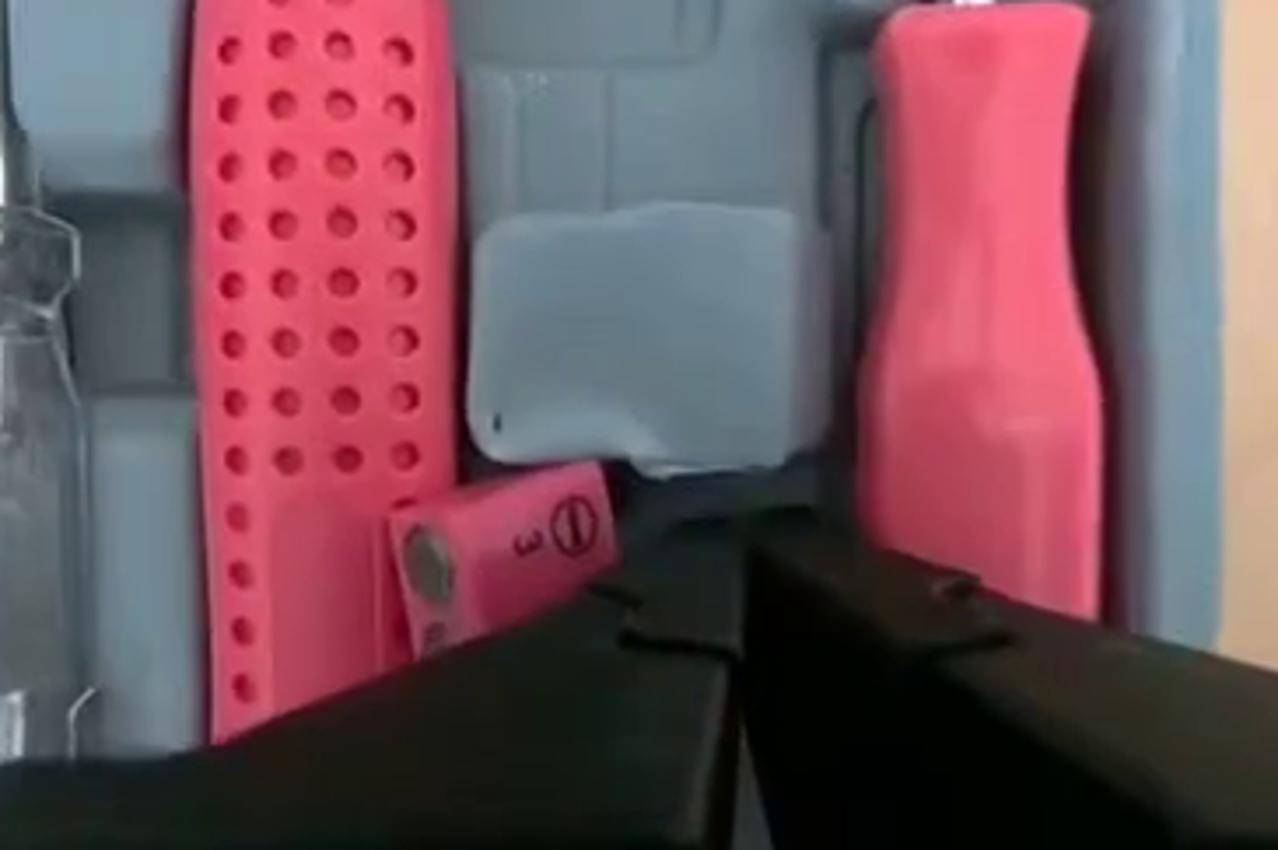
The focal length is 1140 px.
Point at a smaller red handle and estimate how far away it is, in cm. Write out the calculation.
Position in the image: (978, 295)
Endpoints: (873, 309), (1083, 309)
Size in the image = 1083 - 873 = 210 px
Actual size ≈ 1.9 cm
Distance from the camera = focal length · actual size / size in the image = 1140 · 1.9 / 210 = 10.3 cm
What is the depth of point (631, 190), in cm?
11.8
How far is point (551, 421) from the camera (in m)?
0.109
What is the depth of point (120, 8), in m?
0.098
